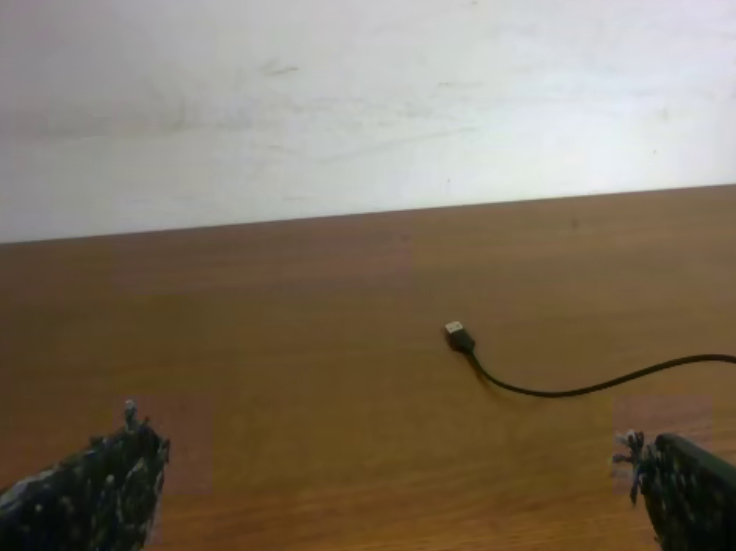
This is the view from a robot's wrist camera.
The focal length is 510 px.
Question: How far is the spot at pixel (521, 214) from where the picture was taken in inches?
Answer: The image puts the spot at pixel (521, 214) at a depth of 23.1in.

Question: What's the distance from my viewpoint to the pale wall located at (380, 89) in inches?
Answer: From the look of it, the pale wall located at (380, 89) is 22.2in from the camera.

Question: How far into the scene is the spot at pixel (555, 141), counting from the camera in inches?
Answer: In this image, the depth of the spot at pixel (555, 141) is roughly 23.5in.

Question: quick check: the spot at pixel (224, 114) or the spot at pixel (349, 334) closer to cam?
Answer: In this photo, of the spot at pixel (224, 114) and the spot at pixel (349, 334), the one closer to the camera is the spot at pixel (349, 334).

